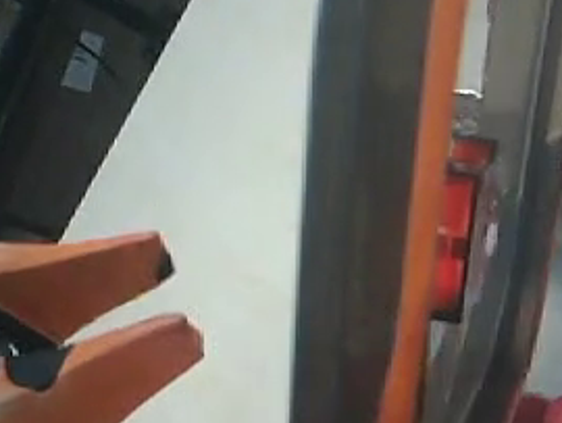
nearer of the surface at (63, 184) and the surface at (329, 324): The surface at (329, 324).
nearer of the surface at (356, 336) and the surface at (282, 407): The surface at (356, 336).
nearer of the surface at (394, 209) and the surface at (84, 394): The surface at (394, 209).
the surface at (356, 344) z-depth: 4 inches.
